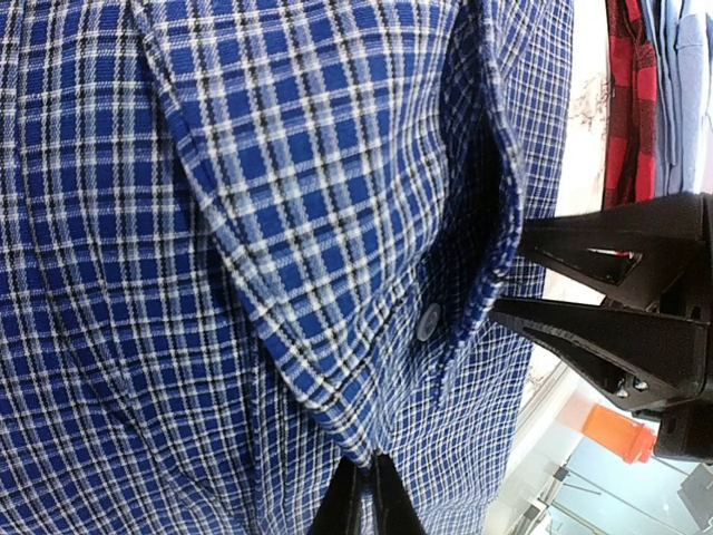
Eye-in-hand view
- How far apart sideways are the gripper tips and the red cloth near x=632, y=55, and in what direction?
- Close to 178 millimeters to the right.
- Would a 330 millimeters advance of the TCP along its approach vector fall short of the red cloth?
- No.
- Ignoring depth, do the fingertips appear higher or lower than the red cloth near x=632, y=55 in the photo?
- In the photo, the fingertips appear lower than the red cloth near x=632, y=55.
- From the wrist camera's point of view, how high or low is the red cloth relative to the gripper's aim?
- Go 146 millimeters up.
